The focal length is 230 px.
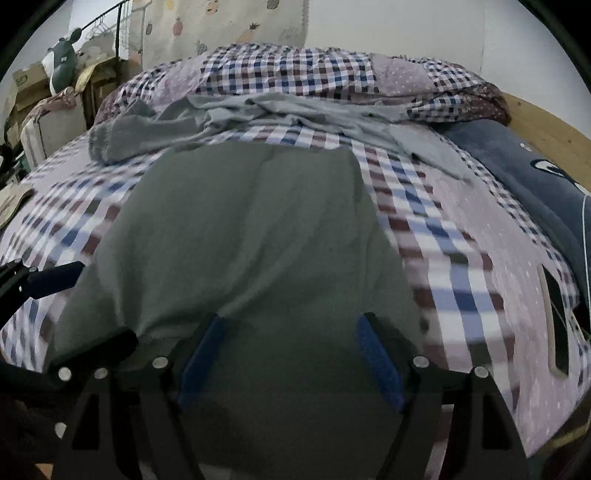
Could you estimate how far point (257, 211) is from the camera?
0.17 m

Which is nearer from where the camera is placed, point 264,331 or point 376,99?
point 264,331

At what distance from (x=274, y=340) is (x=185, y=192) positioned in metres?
0.15

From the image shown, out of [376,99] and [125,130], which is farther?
[376,99]

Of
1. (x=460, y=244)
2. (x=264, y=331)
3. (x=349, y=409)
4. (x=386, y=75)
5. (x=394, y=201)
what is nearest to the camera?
(x=349, y=409)

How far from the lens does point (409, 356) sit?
0.257 feet

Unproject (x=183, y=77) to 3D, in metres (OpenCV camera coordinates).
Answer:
(-0.415, -0.687, 0.593)

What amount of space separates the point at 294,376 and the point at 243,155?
0.723 ft

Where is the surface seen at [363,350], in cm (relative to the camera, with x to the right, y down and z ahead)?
(3.6, 4.8, 10.4)

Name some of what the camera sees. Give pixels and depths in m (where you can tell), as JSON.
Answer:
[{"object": "checked bedspread", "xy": [454, 259], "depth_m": 0.173}, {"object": "grey garment", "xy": [250, 235], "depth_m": 0.153}, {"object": "crumpled pale-grey clothes", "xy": [281, 111], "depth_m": 0.405}, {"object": "dark blue pillow", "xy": [517, 177]}, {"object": "thin white cable", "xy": [583, 235]}]

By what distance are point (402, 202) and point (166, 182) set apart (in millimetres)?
278

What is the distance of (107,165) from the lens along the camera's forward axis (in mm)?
302

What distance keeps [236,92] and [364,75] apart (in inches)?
18.36

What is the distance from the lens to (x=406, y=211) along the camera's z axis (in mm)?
253

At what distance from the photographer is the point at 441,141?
59.4 centimetres

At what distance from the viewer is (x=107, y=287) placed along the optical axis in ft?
0.39

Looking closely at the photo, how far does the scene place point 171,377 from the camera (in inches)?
2.69

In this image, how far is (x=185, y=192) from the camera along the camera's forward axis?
17.8 centimetres
